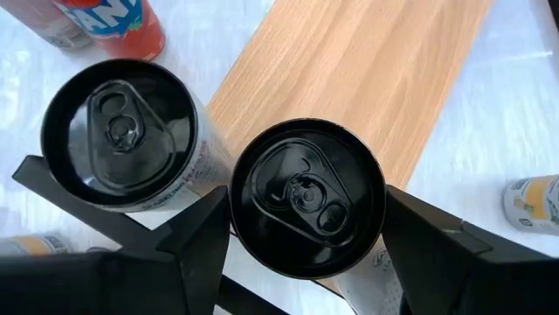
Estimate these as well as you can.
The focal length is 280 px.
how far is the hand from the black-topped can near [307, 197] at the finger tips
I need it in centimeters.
1.5 cm
